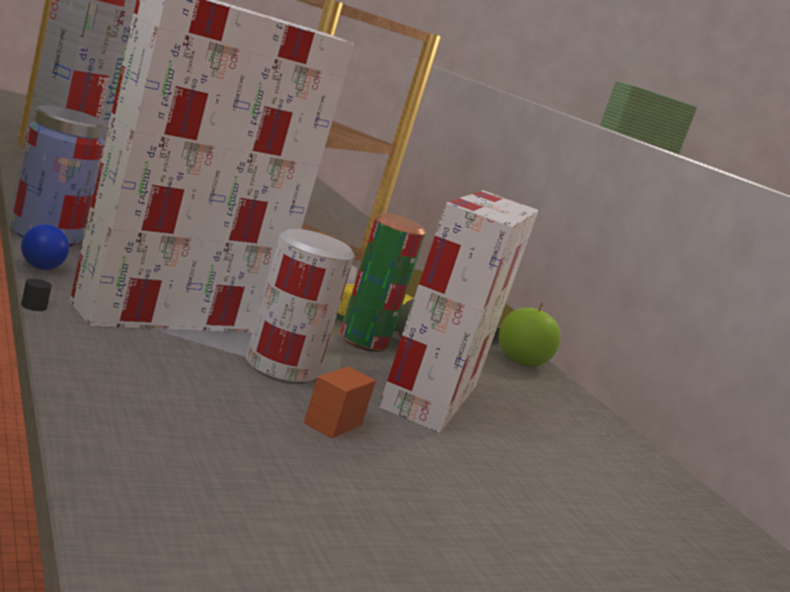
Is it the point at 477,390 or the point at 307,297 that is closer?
the point at 307,297

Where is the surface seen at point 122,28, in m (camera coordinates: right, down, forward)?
(-0.290, -0.286, 0.988)

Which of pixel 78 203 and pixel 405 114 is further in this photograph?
pixel 405 114

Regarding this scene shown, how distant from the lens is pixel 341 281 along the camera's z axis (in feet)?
2.56

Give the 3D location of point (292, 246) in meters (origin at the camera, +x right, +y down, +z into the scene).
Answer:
(-0.084, -0.041, 0.763)

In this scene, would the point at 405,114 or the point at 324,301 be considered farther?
the point at 405,114

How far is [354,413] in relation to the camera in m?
0.74

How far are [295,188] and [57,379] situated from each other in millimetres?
282

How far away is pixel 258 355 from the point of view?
79.2cm

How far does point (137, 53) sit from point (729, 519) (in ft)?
2.09

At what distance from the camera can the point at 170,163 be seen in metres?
0.77

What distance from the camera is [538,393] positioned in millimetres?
976

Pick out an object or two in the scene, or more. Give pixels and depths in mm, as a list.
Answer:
- jar (58,172): 917 mm
- can (299,306): 771 mm

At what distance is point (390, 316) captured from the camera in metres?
0.93

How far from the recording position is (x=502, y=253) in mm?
750

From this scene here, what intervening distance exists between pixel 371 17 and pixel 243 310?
42.2cm

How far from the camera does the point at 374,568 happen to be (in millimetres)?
566

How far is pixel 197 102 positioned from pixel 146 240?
12.4 cm
